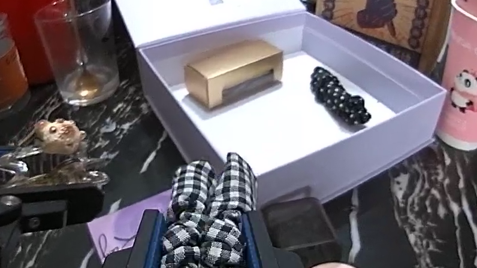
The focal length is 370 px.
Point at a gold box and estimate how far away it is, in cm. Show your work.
Location: (235, 72)
Endpoints: (187, 91), (282, 51)
Size in the image = √((282 - 187)² + (91 - 51)²) = 103 px
Physical size ≈ 11.0 cm
Depth = focal length · physical size / size in the image = 370 · 11.0 / 103 = 39.5 cm
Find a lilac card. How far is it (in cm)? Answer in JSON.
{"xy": [118, 230], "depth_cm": 24.5}
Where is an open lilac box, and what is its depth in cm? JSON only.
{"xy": [331, 158], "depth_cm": 24.4}
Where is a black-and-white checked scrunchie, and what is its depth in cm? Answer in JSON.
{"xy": [208, 253], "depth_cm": 10.2}
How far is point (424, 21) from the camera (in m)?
0.337
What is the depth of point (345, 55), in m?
0.401
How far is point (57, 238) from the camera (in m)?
0.259
